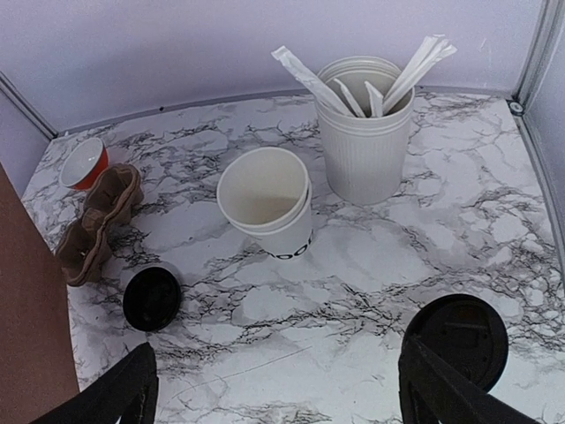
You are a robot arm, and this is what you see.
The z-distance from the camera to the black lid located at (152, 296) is 38.8 cm.
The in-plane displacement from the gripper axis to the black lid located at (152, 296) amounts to 17.0 cm to the left and 19.0 cm down.
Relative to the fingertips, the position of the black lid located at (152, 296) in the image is higher.
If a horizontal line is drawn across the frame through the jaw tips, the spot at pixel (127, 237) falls above it.
